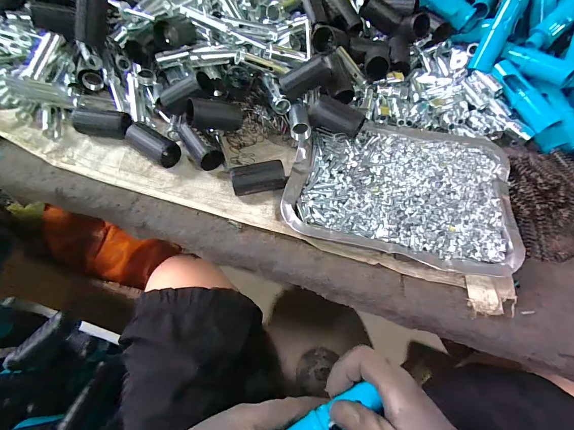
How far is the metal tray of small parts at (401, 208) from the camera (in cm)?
34.7
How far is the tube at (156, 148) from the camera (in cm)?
37.2
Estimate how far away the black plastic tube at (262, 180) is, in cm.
34.1
